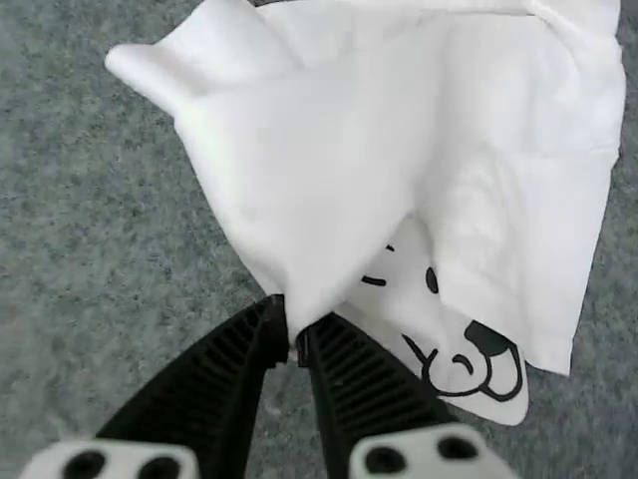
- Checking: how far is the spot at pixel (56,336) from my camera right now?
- 17.9 cm
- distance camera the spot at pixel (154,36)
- 20.0 cm
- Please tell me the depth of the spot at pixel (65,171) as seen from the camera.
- 18.7 cm
